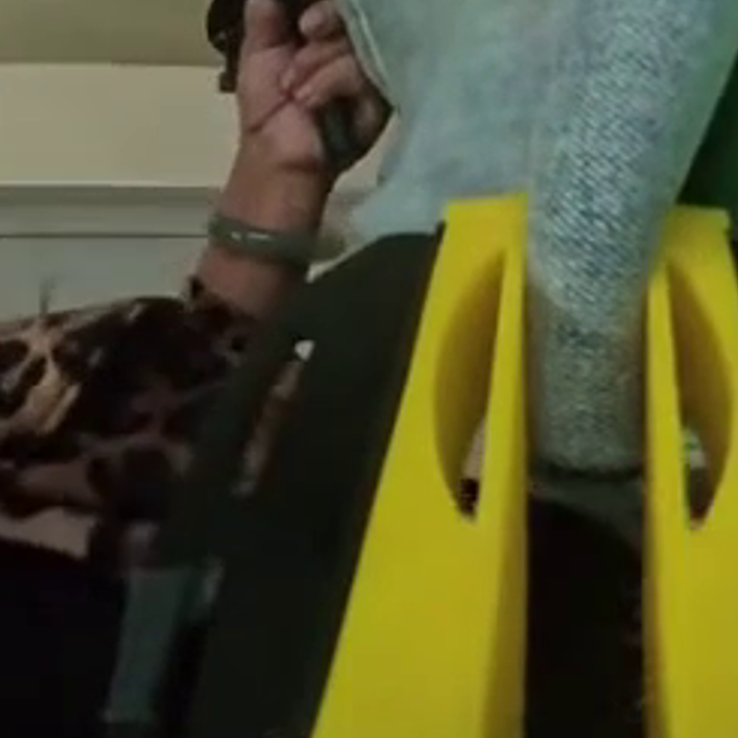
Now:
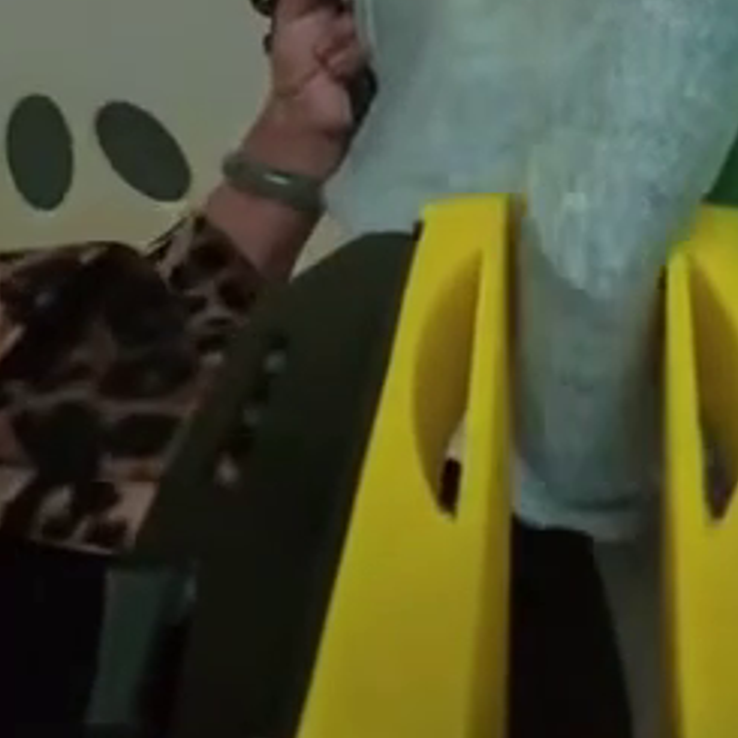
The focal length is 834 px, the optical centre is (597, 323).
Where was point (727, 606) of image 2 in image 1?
moved
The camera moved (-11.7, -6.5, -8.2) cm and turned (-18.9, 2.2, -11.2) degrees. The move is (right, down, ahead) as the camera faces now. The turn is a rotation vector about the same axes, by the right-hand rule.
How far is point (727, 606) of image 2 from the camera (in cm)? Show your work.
In image 1: it moved, so can't triangulate
Estimated depth ≈ 7.0 cm
